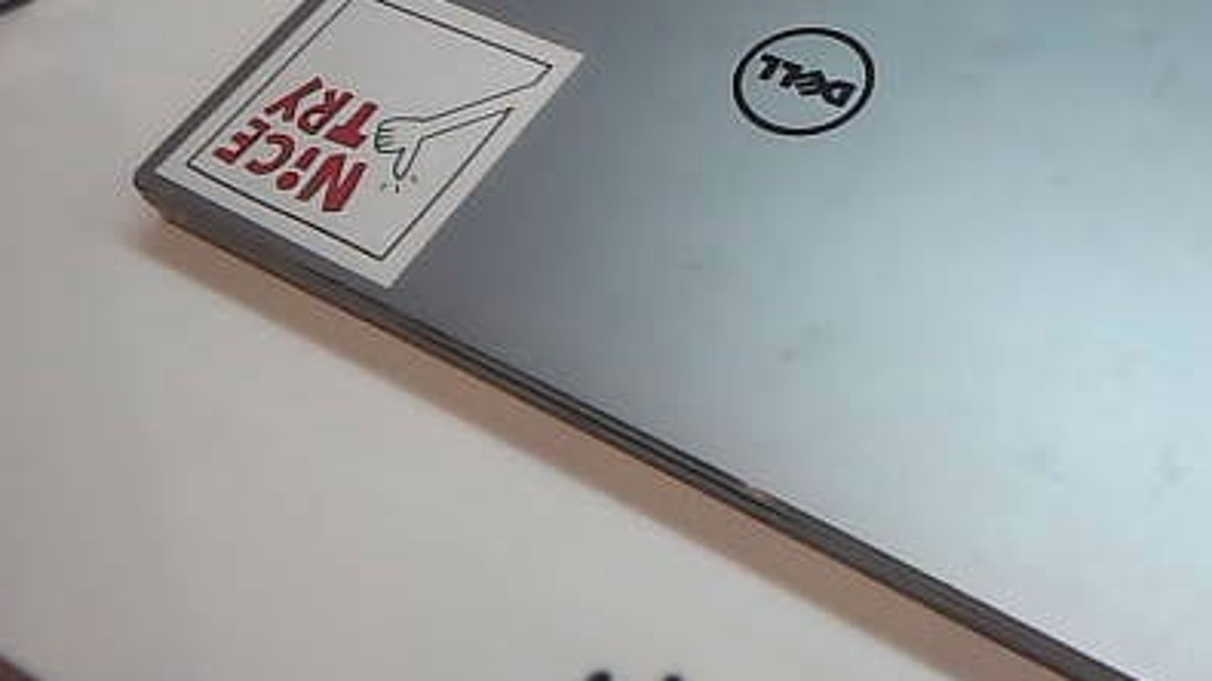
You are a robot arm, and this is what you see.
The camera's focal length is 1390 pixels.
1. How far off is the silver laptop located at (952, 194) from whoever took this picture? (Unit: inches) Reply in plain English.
The silver laptop located at (952, 194) lies at roughly 14.3 inches from the camera.
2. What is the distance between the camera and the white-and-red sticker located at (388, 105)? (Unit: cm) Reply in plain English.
From where the picture was taken, the white-and-red sticker located at (388, 105) is about 40.9 centimetres away.
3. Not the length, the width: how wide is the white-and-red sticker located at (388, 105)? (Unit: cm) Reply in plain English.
To grasp the white-and-red sticker located at (388, 105), the gripper must open about 8.7 centimetres.
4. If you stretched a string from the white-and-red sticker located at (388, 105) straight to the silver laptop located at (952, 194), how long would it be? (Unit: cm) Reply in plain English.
The actual distance between the white-and-red sticker located at (388, 105) and the silver laptop located at (952, 194) is close to 16.8 centimetres.
